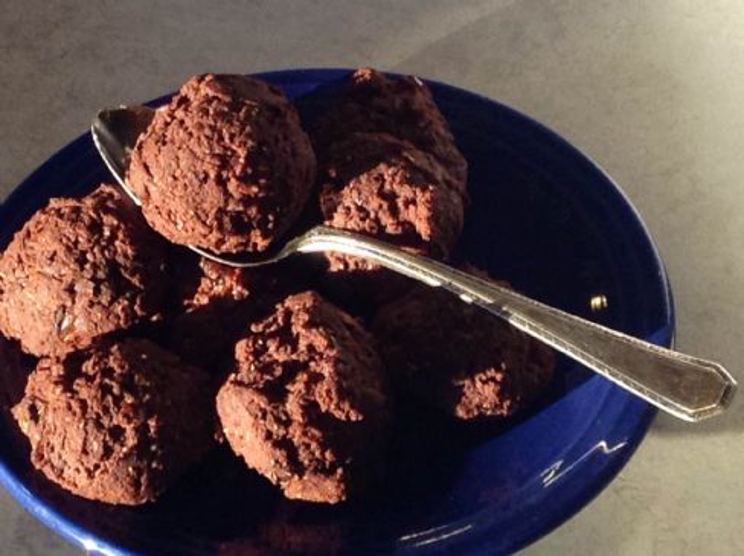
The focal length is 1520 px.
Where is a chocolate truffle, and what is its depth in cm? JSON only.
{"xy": [307, 401], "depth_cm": 30.2}
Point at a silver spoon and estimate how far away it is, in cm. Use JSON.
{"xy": [522, 313], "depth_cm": 30.7}
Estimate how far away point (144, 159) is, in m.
0.317
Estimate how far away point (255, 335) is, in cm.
31.3
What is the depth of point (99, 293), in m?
0.315
